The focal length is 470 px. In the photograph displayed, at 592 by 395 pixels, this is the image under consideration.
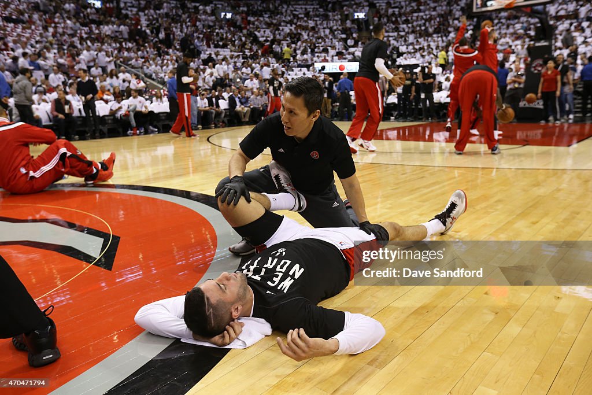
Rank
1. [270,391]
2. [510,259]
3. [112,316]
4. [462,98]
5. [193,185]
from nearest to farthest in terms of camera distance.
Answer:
[270,391] < [112,316] < [510,259] < [193,185] < [462,98]

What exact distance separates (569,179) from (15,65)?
13206 millimetres

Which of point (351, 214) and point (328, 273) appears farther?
point (351, 214)

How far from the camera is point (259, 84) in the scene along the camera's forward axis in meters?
16.2

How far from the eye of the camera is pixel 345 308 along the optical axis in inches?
94.5

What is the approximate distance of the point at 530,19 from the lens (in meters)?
21.8

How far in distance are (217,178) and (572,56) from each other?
1247 centimetres

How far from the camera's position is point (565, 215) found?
3719 mm

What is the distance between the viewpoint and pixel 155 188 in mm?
5270

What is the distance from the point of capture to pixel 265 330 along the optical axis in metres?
2.13

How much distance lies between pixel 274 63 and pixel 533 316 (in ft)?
66.2

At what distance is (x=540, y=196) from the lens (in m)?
4.34

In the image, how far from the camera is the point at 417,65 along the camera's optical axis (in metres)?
20.3

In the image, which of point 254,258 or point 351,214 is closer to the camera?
point 254,258

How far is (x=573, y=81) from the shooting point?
13.3 meters

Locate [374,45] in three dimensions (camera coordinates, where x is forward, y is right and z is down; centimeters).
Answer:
(685, 115, -223)

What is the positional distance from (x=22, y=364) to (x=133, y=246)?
146cm

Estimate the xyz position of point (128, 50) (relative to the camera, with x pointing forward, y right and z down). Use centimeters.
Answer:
(1744, -629, -550)

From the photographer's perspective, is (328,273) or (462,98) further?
(462,98)

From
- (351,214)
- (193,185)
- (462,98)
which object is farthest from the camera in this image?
(462,98)

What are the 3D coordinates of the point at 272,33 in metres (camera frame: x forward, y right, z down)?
(25.22, -1.27, -8.89)

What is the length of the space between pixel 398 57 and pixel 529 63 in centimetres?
1141

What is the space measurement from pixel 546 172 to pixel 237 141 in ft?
20.5
